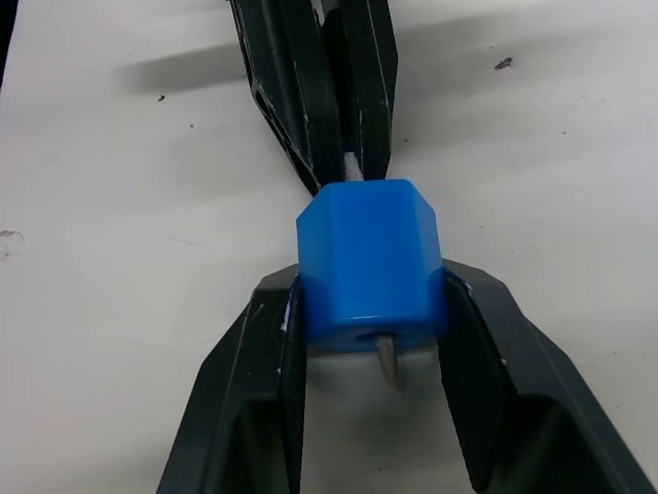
What's the z-distance of the surface at (431, 259) from the camera?
1) 16 centimeters
2) 11 centimeters
3) 8 centimeters
3
Does the surface at (504, 269) fall at a range of less than 8 centimeters from the camera?
1) No
2) Yes
1
Taking 10 centimeters as the threshold, is the surface at (299, 442) beyond it from the camera?
1) Yes
2) No
2
What's the camera depth reading for the surface at (599, 338)?
1) 2 centimeters
2) 20 centimeters
3) 4 centimeters
4) 9 centimeters
4
